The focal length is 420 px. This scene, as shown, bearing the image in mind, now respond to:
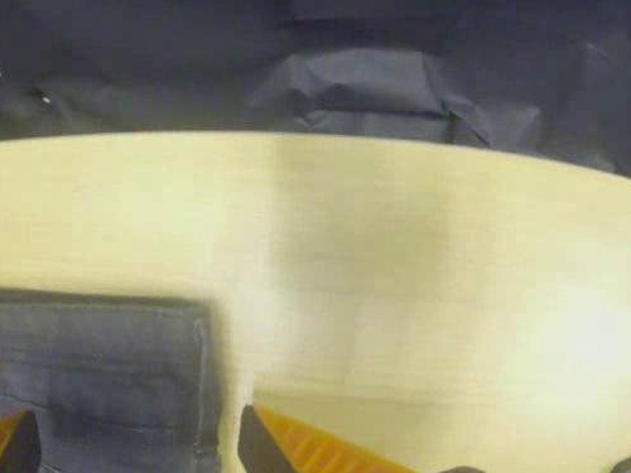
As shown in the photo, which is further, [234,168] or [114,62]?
[114,62]

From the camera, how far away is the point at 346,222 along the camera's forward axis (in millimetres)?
154

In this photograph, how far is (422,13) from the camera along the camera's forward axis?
0.581 meters

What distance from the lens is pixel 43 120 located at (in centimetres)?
58.4

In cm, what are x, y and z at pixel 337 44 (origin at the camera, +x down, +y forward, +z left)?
(-40.6, 71.1, -8.0)

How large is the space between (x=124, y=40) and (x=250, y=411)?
1.897 ft

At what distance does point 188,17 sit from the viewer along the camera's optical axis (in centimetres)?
48.8

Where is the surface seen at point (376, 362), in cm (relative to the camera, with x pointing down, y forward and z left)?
(5.3, 15.1, -2.7)

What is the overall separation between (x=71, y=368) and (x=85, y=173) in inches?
3.73

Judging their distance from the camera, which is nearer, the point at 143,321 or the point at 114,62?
the point at 143,321

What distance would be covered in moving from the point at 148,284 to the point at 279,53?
2.271 ft

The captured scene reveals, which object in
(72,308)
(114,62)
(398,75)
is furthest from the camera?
(398,75)

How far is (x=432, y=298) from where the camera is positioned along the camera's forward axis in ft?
0.504

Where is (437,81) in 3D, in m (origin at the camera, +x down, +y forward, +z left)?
(-0.359, 0.796, -0.296)

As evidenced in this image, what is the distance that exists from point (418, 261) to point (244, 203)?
7.2 cm

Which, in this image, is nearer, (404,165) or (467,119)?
(404,165)

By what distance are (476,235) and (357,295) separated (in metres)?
0.056

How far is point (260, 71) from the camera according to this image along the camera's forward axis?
0.728m

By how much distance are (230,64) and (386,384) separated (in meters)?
0.681

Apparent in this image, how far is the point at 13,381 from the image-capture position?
0.400 ft

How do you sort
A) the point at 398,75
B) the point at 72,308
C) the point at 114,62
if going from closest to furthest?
1. the point at 72,308
2. the point at 114,62
3. the point at 398,75

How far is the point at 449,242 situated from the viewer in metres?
0.154

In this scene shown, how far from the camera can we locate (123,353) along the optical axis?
0.127 m
